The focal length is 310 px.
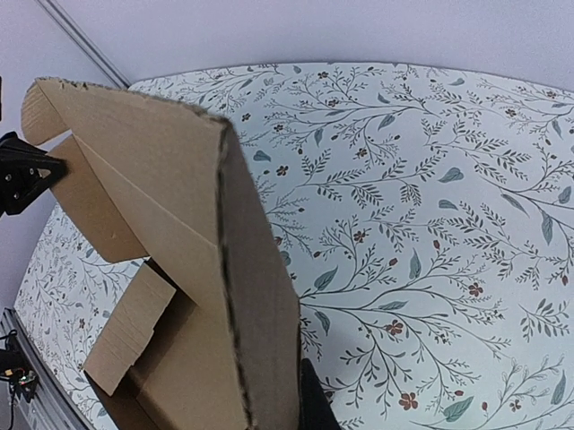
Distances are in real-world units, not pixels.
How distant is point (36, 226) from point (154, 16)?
23.35 inches

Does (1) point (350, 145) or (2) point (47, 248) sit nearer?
(1) point (350, 145)

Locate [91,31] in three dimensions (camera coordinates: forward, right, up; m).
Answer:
(0.588, -0.518, 0.477)

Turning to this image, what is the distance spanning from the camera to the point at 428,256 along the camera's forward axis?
292 mm

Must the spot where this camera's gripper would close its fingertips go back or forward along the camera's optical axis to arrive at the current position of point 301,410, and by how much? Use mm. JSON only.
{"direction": "back", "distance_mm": 27}

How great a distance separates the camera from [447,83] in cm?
37.9

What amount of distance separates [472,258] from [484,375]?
0.12 metres

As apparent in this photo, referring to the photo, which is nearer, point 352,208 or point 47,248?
point 352,208

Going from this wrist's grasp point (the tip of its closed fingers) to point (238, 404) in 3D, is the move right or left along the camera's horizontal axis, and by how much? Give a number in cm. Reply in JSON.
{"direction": "left", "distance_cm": 5.5}

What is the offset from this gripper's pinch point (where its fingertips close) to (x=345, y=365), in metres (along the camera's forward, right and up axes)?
(0.180, 0.056, -0.098)

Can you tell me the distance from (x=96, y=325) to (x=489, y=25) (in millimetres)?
735

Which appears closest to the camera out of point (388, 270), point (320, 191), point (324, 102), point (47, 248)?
point (388, 270)

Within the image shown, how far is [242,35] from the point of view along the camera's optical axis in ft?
1.63

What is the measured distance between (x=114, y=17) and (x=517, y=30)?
30.55 inches

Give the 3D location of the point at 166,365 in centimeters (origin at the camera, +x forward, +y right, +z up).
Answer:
(32.9, -15.2, -19.0)

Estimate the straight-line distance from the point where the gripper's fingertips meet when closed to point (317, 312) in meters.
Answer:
0.22

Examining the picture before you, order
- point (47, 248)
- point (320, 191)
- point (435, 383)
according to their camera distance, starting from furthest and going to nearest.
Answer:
point (47, 248)
point (320, 191)
point (435, 383)

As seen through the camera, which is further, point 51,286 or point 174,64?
point 174,64

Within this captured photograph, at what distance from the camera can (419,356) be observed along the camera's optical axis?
25.2 centimetres

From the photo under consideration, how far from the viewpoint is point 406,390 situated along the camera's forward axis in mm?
242

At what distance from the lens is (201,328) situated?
33.7 cm

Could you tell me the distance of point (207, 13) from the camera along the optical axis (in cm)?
46.7

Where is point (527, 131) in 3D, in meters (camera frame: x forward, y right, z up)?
(0.303, 0.311, 0.107)

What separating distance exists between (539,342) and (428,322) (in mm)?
123

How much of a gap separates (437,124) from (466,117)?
0.147ft

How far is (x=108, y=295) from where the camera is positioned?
0.43 meters

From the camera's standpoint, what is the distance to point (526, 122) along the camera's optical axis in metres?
0.31
